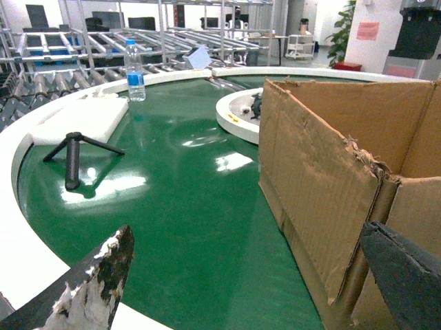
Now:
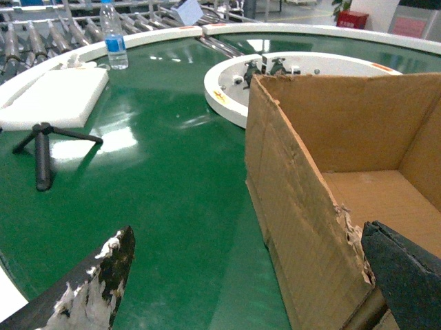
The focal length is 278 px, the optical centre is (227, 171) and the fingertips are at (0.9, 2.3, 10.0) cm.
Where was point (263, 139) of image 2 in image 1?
[276, 128]
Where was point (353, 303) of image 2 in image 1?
[365, 209]
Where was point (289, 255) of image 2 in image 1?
[305, 216]
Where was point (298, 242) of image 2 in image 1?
[313, 196]
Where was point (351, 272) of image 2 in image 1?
[360, 182]
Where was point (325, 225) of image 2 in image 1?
[336, 161]
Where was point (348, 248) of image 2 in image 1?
[357, 165]
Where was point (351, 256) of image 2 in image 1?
[360, 169]
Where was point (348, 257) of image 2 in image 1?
[357, 172]
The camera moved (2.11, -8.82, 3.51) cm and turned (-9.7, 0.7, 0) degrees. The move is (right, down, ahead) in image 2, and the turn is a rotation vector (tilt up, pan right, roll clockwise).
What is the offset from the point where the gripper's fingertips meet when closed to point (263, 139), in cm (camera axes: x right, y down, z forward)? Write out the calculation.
In image 1: (276, 128)
Lens distortion: small
Corrected for the turn = (276, 128) rotated by (9.7, -0.7, 0) degrees = (274, 78)
Disparity in y = 78 - 139 = -61 px
Pixels from centre = 78 - 171 = -93 px
Depth = (focal length * move down - pixels from centre * move ahead) / disparity = (278 * (-8.82) - (-93) * 3.51) / (-61) = (-2451.96 - (-326.43)) / (-61) = -2125.53 / (-61) = 34.8 cm
Right of the camera = (x - centre x) * depth / focal length = (263 - 227) * 34.8 / 278 = 4.5 cm
Down from the camera = (y - centre y) * depth / focal length = (139 - 171) * 34.8 / 278 = -4.0 cm
From the fingertips = (right, down, depth) - fingertips = (4.5, -4.0, 34.8) - (0.9, 2.3, 10.0) = (3.6, -6.3, 24.8) cm
Would closing now pinch that exact spot? no
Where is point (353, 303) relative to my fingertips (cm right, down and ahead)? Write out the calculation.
In image 1: (365, 209)
Lens distortion: small
Corrected for the turn = (365, 209) rotated by (9.7, -0.7, 0) degrees = (360, 162)
Disparity in y = 162 - 303 = -141 px
Pixels from centre = 162 - 171 = -9 px
Depth = (focal length * move down - pixels from centre * move ahead) / disparity = (278 * (-8.82) - (-9) * 3.51) / (-141) = (-2451.96 - (-31.59)) / (-141) = -2420.37 / (-141) = 17.2 cm
Right of the camera = (x - centre x) * depth / focal length = (353 - 227) * 17.2 / 278 = 7.8 cm
Down from the camera = (y - centre y) * depth / focal length = (303 - 171) * 17.2 / 278 = 8.2 cm
From the fingertips = (right, down, depth) - fingertips = (7.8, 8.2, 17.2) - (0.9, 2.3, 10.0) = (6.9, 5.9, 7.2) cm
Would closing now pinch that exact spot? no
